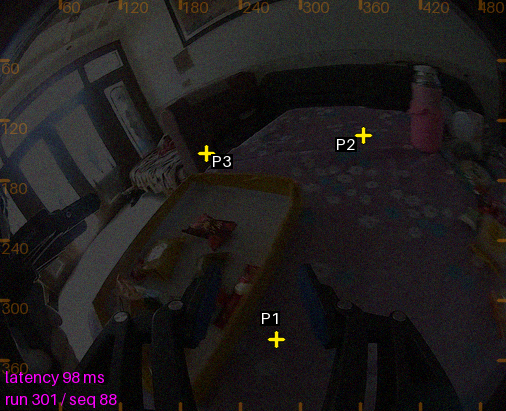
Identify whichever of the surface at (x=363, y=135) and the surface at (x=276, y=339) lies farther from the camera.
The surface at (x=363, y=135) is farther.

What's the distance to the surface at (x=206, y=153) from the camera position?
54.7 inches.

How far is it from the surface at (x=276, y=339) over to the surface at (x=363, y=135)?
I get 17.9 inches.

